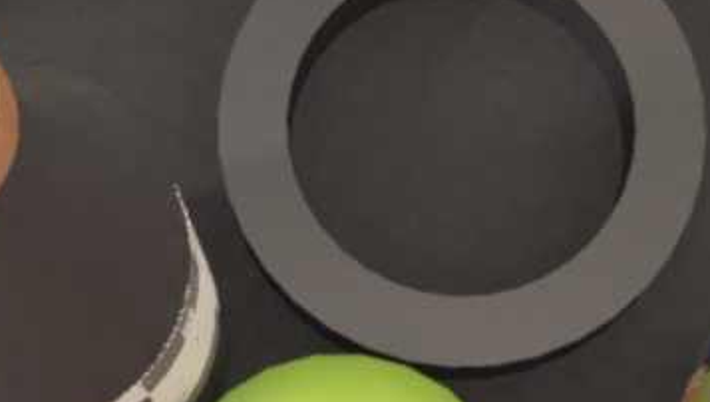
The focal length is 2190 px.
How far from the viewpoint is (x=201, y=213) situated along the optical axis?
1.638 feet

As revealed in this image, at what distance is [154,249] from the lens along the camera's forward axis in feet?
1.143

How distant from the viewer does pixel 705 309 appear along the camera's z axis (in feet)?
1.622

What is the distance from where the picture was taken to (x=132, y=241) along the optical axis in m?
0.341

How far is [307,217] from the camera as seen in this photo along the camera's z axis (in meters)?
0.474
